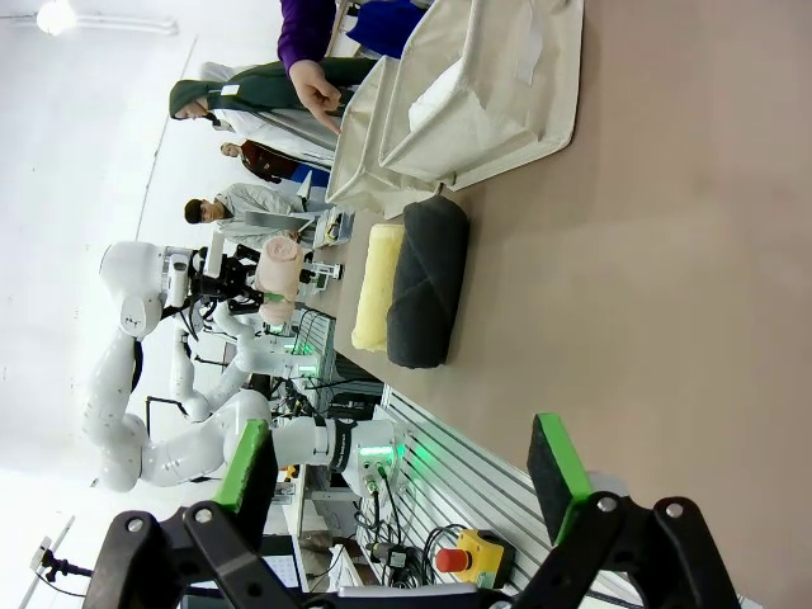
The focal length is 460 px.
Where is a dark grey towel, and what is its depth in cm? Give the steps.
Location: (429, 269)
Edges: (414, 367), (440, 197)
Size in the image = sqrt((440 - 414)**2 + (367 - 197)**2) = 172 px
True size ~ 21.5 cm
Depth = focal length * true size / size in the image = 460 * 21.5 / 172 = 57.5 cm
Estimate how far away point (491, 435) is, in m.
0.473
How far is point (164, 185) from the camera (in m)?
4.669
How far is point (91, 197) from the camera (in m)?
4.243
